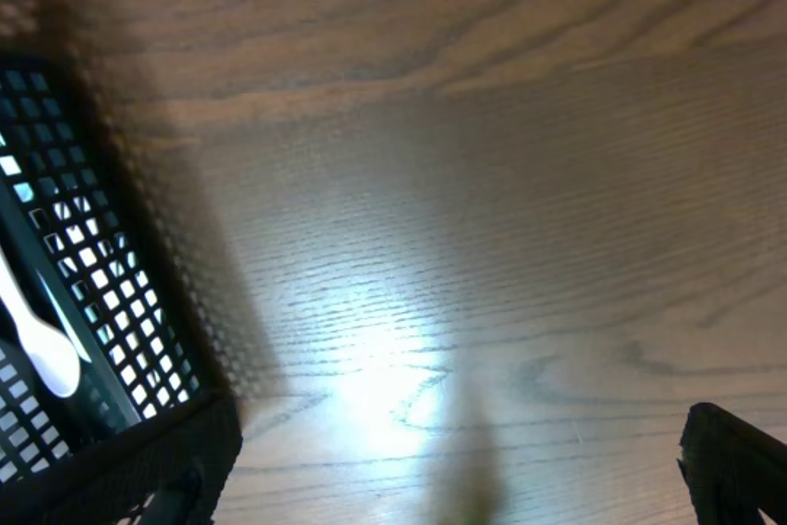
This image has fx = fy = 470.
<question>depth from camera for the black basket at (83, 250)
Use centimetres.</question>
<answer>23 centimeters</answer>
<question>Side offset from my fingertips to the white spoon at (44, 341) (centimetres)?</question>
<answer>26 centimeters to the left</answer>
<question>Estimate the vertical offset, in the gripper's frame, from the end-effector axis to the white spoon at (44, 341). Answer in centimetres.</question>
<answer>10 centimeters down</answer>
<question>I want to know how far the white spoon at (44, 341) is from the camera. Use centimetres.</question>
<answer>29 centimeters</answer>
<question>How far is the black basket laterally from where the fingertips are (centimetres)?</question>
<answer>18 centimeters to the left</answer>
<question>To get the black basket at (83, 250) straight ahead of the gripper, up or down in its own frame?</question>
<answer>down</answer>
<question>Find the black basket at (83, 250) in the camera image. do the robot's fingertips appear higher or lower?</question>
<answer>lower</answer>
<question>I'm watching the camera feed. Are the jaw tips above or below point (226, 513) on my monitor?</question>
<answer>above</answer>
